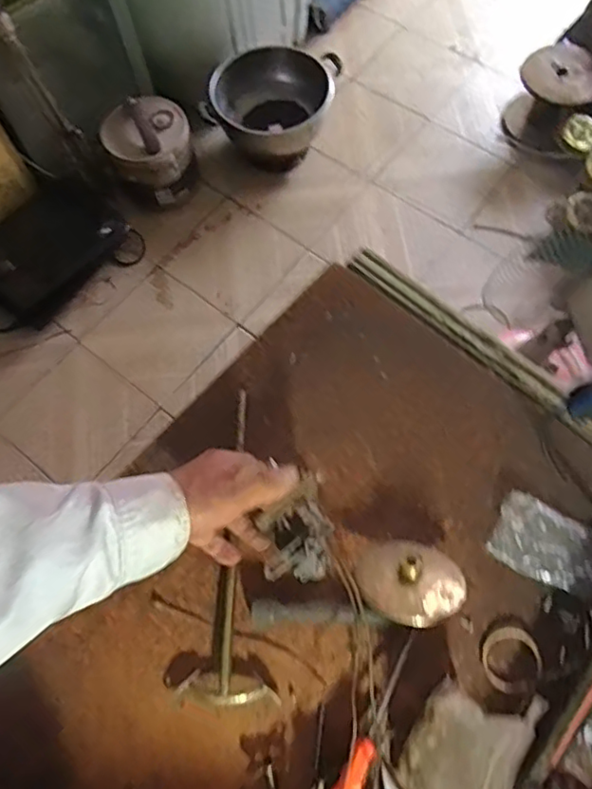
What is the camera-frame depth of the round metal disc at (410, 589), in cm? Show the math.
Edges: (356, 583), (466, 583)
Actual size across the line of sight ≈ 9.8 cm
Size in pixels = 466 − 356 = 110 px
Focal length ≈ 590 px
Distance = focal length × actual size ÷ size in pixels = 590 × 9.8 ÷ 110 = 52.6 cm
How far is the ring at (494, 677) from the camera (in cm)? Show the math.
Edges: (510, 623), (510, 695)
Actual size across the line of sight ≈ 6.6 cm
Size in pixels = 695 − 623 = 72 px
Distance = focal length × actual size ÷ size in pixels = 590 × 6.6 ÷ 72 = 54.1 cm
